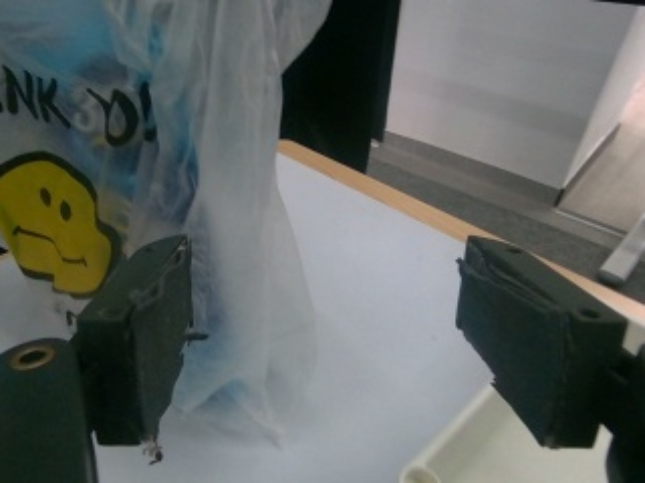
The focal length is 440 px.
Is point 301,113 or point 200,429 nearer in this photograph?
point 200,429

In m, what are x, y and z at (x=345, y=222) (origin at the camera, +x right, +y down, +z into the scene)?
(0.025, -0.021, 0.496)

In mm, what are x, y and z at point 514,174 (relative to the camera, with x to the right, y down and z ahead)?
(744, -263, 1758)

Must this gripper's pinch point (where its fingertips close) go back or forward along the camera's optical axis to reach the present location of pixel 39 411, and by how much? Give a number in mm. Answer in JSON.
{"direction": "back", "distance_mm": 68}

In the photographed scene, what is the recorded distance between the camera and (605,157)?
2.007 metres

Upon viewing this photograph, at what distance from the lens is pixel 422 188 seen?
1771 millimetres

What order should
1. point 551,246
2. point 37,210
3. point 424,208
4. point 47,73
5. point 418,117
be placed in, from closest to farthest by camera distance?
point 47,73 < point 37,210 < point 424,208 < point 551,246 < point 418,117

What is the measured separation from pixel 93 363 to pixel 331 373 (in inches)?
11.68

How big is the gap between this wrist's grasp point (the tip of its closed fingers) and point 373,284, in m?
0.312

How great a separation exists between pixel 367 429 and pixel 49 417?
291 mm

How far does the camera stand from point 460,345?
369mm

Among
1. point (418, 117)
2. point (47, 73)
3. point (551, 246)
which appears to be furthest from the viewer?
point (418, 117)

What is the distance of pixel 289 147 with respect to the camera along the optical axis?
0.667 metres

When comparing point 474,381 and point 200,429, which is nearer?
point 200,429

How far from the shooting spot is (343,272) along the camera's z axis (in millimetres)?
430

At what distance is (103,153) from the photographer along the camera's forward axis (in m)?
0.216

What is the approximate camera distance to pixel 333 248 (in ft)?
1.507

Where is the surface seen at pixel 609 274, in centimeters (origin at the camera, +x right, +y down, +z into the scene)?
(86.0, 10.0, 137.9)

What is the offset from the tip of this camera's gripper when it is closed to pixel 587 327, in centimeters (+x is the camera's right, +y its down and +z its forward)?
(4.0, 0.7, -4.2)

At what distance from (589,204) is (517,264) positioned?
75.00 inches

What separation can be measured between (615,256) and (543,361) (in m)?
1.619

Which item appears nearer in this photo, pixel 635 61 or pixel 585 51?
pixel 585 51

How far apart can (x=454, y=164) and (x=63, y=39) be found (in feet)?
6.005

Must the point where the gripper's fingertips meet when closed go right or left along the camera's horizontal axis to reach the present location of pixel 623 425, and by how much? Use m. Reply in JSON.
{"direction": "right", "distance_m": 0.045}

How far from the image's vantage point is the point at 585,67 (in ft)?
4.757

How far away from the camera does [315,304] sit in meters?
0.395
